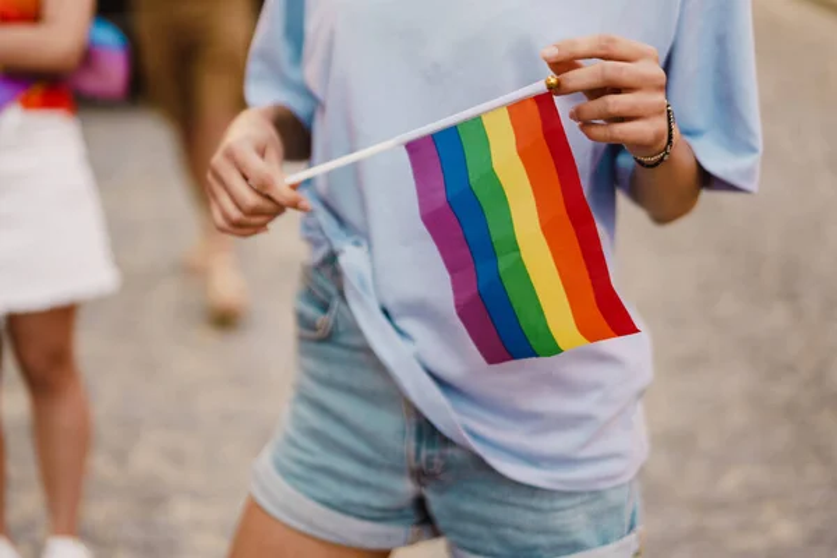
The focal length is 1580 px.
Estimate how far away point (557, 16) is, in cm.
141.1
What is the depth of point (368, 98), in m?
1.48
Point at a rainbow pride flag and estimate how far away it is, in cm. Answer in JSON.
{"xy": [516, 232], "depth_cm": 143.4}
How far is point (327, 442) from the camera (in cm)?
159.3
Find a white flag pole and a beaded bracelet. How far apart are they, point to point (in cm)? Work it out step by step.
White flag pole: at (427, 129), depth ≈ 140.1 cm
Beaded bracelet: at (666, 151), depth ≈ 139.6 cm
Offset across the image ≈ 21.1 cm
Depth offset = 140.1 − 139.6 = 0.5 cm
Distance = √(offset across the image² + depth offset²) = √(21.1² + 0.5²) = 21.1 cm
